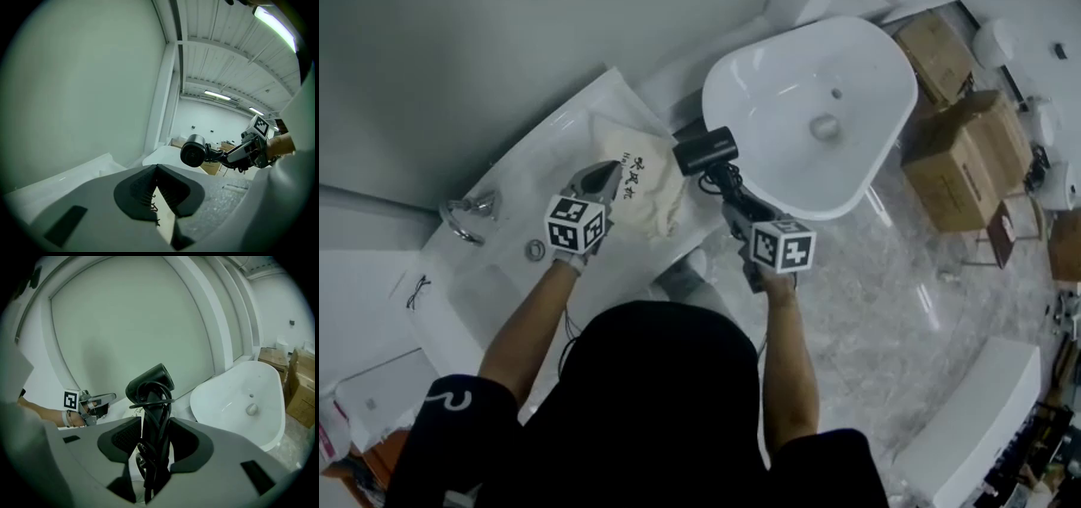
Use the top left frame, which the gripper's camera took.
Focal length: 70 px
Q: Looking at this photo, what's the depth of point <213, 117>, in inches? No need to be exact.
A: 150in or so.
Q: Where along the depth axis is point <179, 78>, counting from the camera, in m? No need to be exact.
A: 2.30m from the camera.
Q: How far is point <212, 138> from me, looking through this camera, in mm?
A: Close to 3846mm.
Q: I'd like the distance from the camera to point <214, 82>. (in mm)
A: The depth is 2286mm.
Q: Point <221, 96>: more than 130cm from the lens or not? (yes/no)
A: Yes
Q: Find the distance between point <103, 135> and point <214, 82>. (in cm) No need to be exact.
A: They're about 372cm apart.
